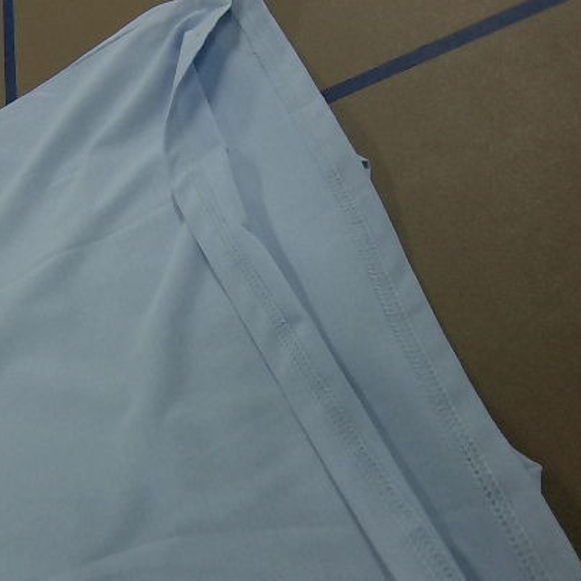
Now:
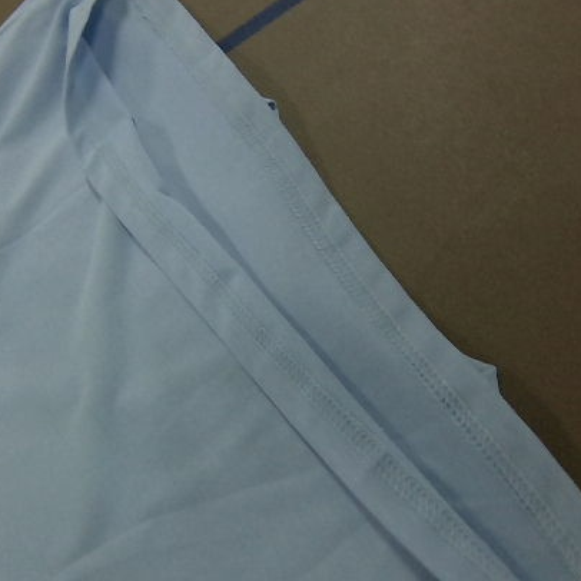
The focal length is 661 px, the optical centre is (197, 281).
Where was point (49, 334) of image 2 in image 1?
[111, 338]
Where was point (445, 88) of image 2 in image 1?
[540, 183]
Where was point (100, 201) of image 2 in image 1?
[183, 221]
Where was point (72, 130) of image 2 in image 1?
[168, 149]
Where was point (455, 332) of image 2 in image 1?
[508, 423]
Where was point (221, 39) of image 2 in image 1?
[325, 89]
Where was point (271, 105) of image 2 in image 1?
[364, 163]
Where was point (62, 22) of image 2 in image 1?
[175, 42]
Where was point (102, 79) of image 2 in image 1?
[203, 105]
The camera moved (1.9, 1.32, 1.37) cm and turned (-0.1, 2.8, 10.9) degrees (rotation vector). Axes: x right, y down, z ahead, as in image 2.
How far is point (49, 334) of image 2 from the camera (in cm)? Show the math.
Match in image 1: (111, 338)
Lens distortion: small
With the camera's turn undone = (111, 338) rotated by (0.1, -2.8, -10.9) degrees = (90, 356)
Parallax in x = 90 − 49 = 41 px
Pixels from centre = 90 − 197 = -107 px
Depth = (focal length × move right − pixels from centre × move ahead) ÷ parallax = (661 × 1.9 − (-107) × 1.37) ÷ 41 = (1255.9 − (-146.59)) ÷ 41 = 1402.49 ÷ 41 = 34.2 cm
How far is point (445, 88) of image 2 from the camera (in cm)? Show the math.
Match in image 1: (540, 183)
Lens distortion: small
With the camera's turn undone = (540, 183) rotated by (0.1, -2.8, -10.9) degrees = (476, 125)
Parallax in y = 125 − 88 = 37 px
Pixels from centre = 125 − 281 = -156 px
Depth = (focal length × move down − pixels from centre × move ahead) ÷ parallax = (661 × 1.32 − (-156) × 1.37) ÷ 37 = (872.52 − (-213.72)) ÷ 37 = 1086.24 ÷ 37 = 29.4 cm
